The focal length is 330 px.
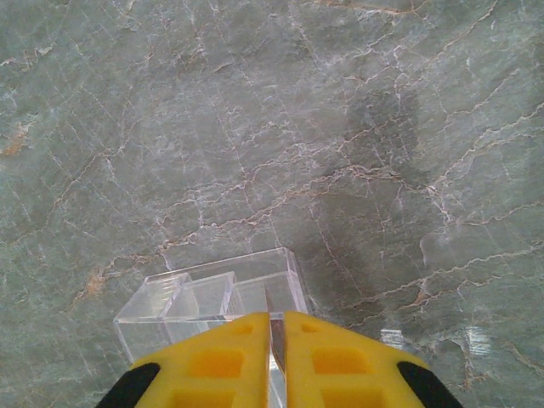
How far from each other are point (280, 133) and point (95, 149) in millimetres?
110

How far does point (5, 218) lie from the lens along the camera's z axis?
0.223 meters

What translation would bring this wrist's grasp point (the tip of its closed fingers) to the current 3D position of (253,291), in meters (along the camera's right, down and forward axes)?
(-0.012, 0.012, 0.080)

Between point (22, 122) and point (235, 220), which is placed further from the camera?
point (22, 122)

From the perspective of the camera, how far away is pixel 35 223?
21.6 centimetres

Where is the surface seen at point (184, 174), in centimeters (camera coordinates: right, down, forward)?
(-4.8, -1.4, 17.6)

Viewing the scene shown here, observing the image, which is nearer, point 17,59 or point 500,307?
point 500,307

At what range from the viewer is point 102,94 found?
178mm

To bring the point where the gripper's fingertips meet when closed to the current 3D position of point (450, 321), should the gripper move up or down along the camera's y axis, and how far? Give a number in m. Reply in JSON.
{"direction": "down", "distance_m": 0.021}

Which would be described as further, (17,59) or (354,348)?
(17,59)

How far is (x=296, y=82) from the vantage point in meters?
0.148

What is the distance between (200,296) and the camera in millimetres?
169

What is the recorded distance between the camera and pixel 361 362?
6.8 centimetres

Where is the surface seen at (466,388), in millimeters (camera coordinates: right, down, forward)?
(93, 91, 160)

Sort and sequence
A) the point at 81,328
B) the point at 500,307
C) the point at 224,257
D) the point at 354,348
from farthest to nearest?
the point at 81,328, the point at 224,257, the point at 500,307, the point at 354,348

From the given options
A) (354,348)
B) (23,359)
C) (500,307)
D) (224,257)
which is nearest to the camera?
(354,348)

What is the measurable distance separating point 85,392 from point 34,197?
147mm

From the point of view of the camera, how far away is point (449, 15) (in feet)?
0.414

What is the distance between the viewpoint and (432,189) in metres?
0.143

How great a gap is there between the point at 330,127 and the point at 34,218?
199 mm

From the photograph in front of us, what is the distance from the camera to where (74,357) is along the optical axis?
237 mm

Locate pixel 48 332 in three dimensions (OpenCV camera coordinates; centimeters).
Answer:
(-16.5, 9.5, 23.9)

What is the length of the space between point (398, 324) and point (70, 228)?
7.88 inches

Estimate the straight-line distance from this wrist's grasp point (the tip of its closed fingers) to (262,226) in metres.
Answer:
0.080

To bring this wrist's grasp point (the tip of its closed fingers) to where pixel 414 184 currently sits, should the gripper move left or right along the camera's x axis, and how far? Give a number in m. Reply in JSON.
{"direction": "right", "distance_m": 0.060}

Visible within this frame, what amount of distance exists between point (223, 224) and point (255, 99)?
0.066 m

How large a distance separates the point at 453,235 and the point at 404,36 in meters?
0.086
